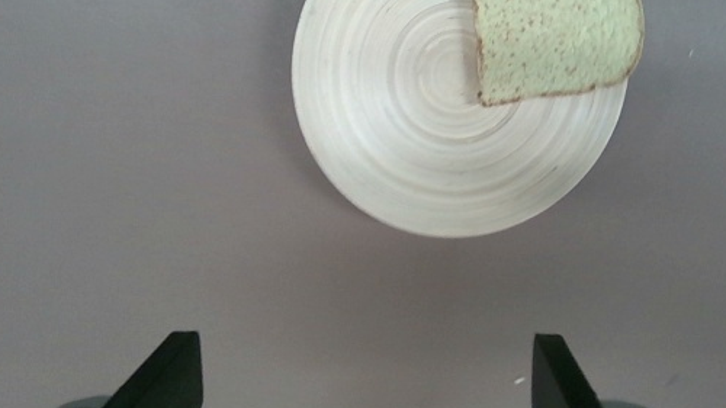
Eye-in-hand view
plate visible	yes
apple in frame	no
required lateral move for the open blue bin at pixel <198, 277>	not in view
